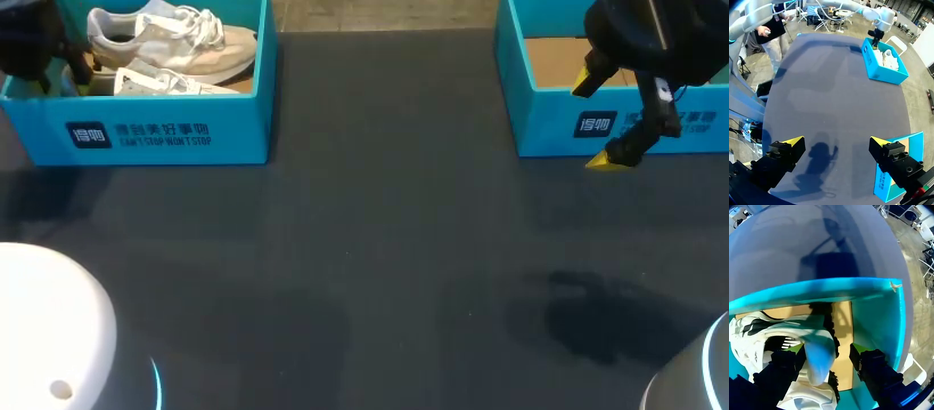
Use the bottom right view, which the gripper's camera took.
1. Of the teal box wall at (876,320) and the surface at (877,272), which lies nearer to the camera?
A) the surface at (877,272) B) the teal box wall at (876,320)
B
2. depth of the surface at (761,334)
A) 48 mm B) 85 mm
B
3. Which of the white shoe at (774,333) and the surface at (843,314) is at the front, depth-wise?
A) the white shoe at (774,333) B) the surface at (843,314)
A
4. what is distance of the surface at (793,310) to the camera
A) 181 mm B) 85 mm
A
